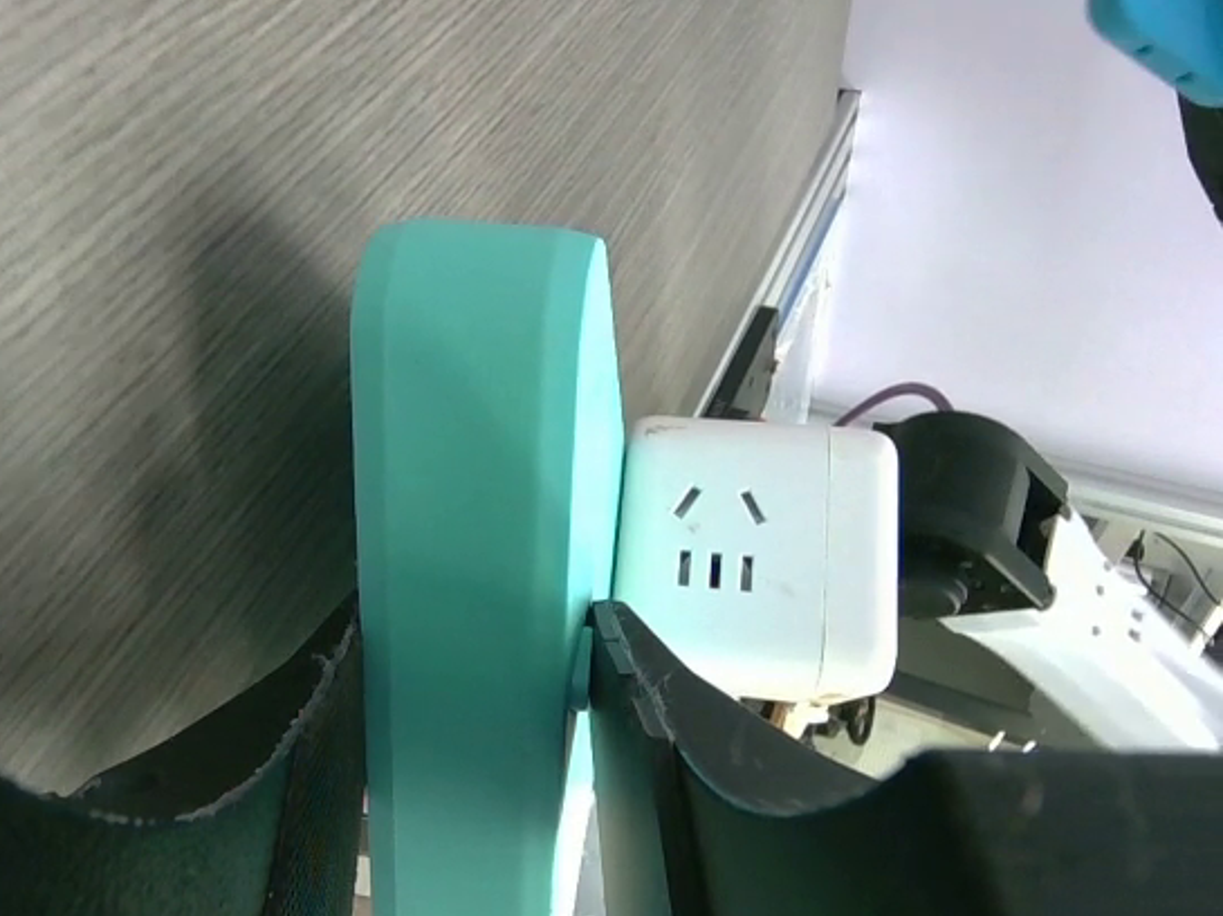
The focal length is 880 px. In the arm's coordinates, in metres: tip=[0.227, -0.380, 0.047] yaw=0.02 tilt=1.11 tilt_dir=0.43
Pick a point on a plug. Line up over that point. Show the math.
Plug: at (757, 555)
Where the gripper would land: (315, 550)
Offset right in the picture ~ 0.054 m
Offset up in the picture ~ -0.011 m
Picture right, in the arm's axes = (cos(yaw), sin(yaw)) = (cos(0.02), sin(0.02)) = (1.000, 0.020)
Picture up, in the arm's axes = (-sin(yaw), cos(yaw)) = (-0.020, 1.000)
Move = offset right * picture right + offset up * picture up = 0.054 * (1.000, 0.020) + (-0.011) * (-0.020, 1.000) = (0.054, -0.010) m
Goal = tip + move = (0.227, -0.380) + (0.054, -0.010) = (0.281, -0.390) m
Length of the move = sqrt(0.054**2 + (-0.010)**2) = 0.055 m
Lined up before the move (within 0.02 m)? 0.055 >= 0.02, so no
